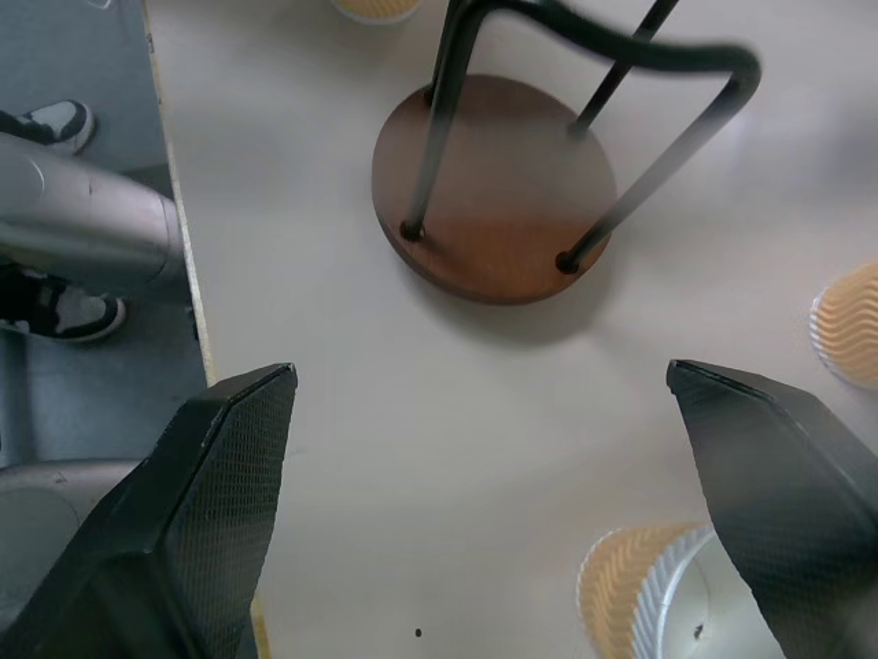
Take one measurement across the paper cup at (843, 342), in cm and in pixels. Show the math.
Real span ≈ 4.7 cm
Edge pixels: (843, 279), (843, 378)
Apparent span = 378 - 279 = 99 px
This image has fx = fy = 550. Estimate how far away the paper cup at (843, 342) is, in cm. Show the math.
Depth = focal length · real span / apparent span = 550 · 4.7 / 99 = 26.1 cm
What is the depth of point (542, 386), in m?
0.24
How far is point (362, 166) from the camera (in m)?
0.26
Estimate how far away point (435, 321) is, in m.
0.24
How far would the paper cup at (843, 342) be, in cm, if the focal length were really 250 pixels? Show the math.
Depth = focal length · real span / apparent span = 250 · 4.7 / 99 = 11.9 cm
